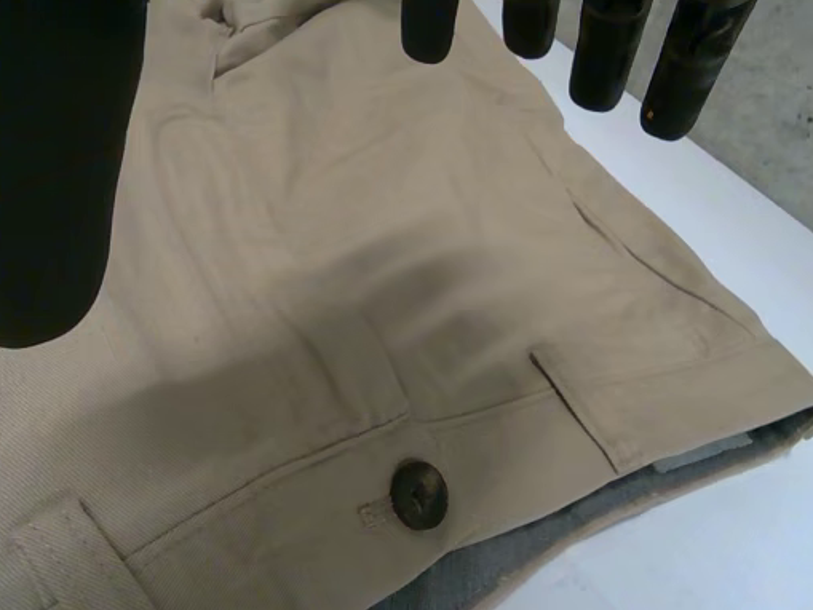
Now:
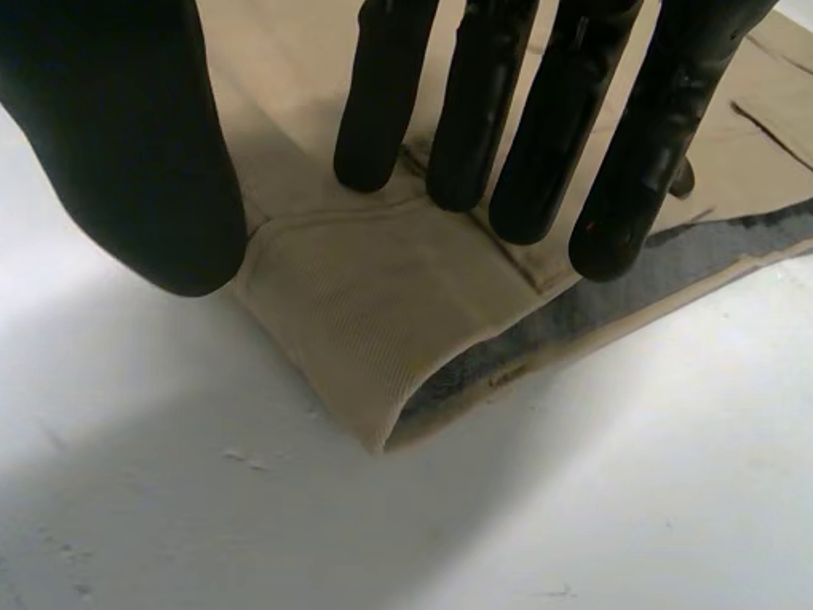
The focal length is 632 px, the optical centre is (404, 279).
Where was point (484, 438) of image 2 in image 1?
out of view
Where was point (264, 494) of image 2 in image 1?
out of view
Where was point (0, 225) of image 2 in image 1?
out of view
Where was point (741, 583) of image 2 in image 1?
out of view
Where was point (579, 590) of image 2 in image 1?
out of view
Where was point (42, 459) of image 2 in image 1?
out of view
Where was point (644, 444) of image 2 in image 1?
out of view
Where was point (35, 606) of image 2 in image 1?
out of view
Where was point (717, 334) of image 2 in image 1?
out of view
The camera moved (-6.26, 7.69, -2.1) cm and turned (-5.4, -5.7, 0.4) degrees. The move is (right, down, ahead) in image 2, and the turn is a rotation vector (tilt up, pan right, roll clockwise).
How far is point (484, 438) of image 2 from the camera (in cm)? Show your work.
Match in image 1: out of view, so can't triangulate
Depth ≈ 13.1 cm
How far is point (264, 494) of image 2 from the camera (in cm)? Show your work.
Match in image 1: out of view, so can't triangulate
Depth ≈ 10.9 cm
